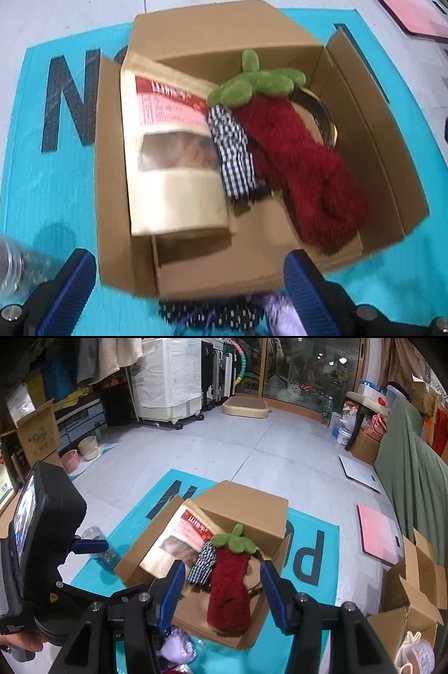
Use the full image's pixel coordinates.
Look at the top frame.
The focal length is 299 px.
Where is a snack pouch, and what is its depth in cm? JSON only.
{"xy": [171, 156], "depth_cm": 26.3}
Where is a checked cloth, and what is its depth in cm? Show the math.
Location: (234, 156)
Edges: (222, 105), (246, 200)
Apparent span = sqrt((246 - 222)**2 + (200 - 105)**2) = 98 px
Real span ~ 9.9 cm
Depth = focal length * real span / apparent span = 299 * 9.9 / 98 = 30.2 cm
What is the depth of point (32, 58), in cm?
43.9
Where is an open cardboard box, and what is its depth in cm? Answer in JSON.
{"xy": [383, 171], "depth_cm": 24.0}
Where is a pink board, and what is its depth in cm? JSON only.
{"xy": [407, 2], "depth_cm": 48.6}
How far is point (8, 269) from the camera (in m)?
0.189
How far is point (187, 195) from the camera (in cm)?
25.0
